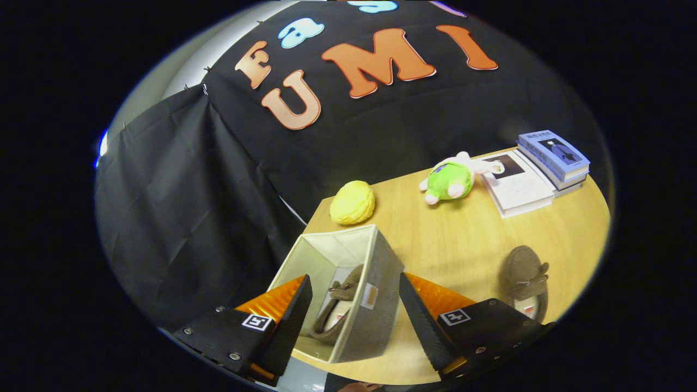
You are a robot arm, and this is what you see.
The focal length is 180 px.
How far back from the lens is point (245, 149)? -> 859 millimetres
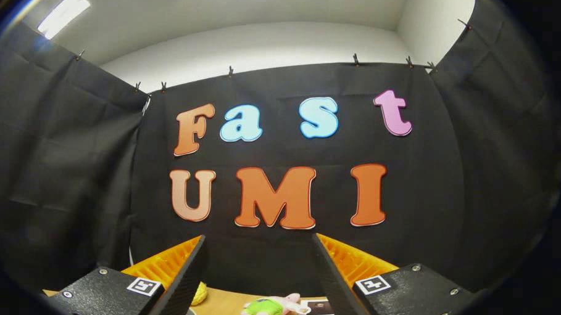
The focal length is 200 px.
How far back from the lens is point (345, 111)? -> 922 millimetres
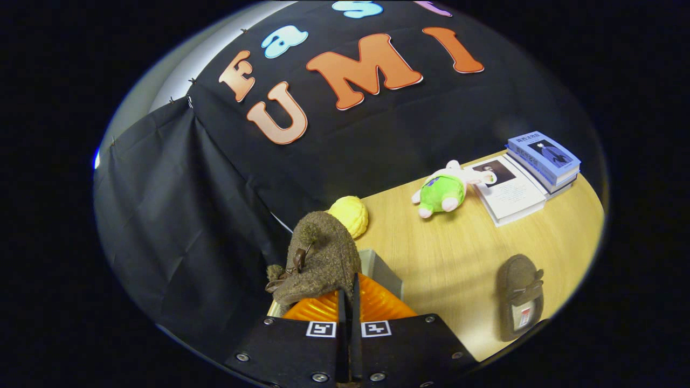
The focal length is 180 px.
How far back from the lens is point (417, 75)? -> 418 millimetres
